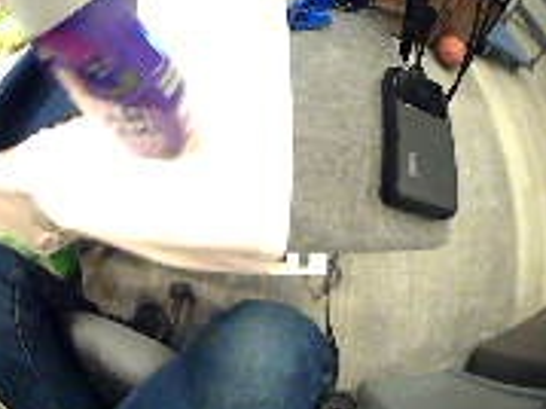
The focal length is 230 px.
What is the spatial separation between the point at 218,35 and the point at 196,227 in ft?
0.707

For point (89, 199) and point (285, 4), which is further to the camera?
point (285, 4)

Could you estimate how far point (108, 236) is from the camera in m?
0.170

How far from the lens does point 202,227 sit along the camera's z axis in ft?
0.559

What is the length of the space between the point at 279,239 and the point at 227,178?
6.3 centimetres

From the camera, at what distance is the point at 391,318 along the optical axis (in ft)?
2.679

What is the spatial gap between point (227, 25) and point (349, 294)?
878mm

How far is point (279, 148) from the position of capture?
189mm

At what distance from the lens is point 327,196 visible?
190mm

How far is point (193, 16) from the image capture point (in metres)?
0.221

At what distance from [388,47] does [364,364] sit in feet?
3.243

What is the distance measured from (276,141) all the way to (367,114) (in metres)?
0.099

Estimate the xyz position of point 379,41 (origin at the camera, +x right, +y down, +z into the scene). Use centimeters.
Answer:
(14.7, -19.9, 24.2)

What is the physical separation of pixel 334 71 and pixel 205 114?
0.143 metres

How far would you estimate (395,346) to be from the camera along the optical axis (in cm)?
79.4

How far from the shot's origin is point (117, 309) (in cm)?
66.8

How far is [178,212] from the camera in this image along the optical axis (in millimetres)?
172

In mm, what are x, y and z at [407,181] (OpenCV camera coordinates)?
(105, -16, 170)

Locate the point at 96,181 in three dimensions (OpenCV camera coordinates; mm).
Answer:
(-161, -20, 170)
